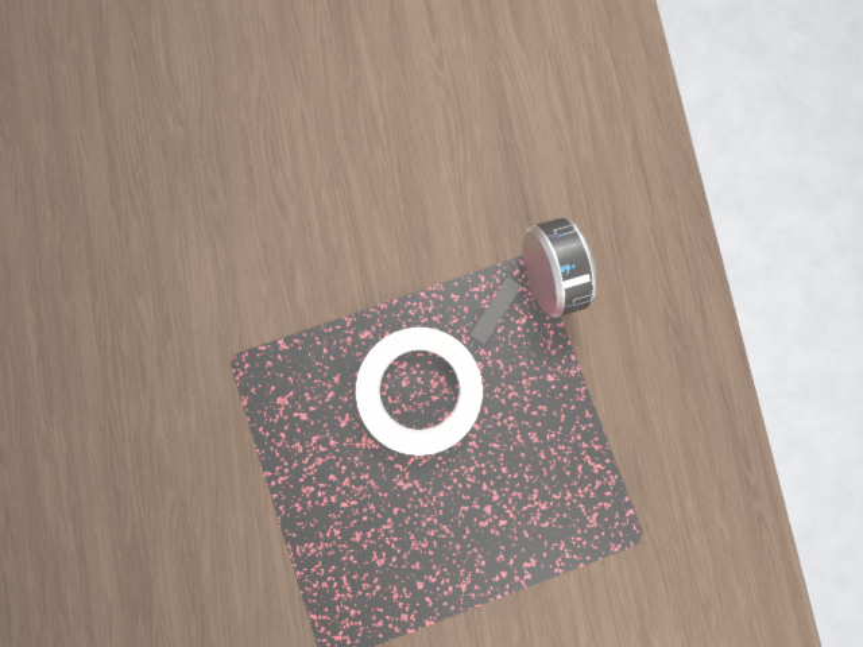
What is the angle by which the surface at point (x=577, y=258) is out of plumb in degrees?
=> 87°
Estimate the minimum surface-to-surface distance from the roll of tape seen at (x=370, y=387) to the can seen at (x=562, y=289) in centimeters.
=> 7.9 cm
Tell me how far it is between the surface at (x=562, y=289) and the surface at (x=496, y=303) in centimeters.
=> 8.6 cm
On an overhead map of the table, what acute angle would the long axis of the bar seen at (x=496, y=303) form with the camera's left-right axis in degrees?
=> 57°
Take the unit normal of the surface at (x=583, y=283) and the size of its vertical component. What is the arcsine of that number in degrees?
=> 56°
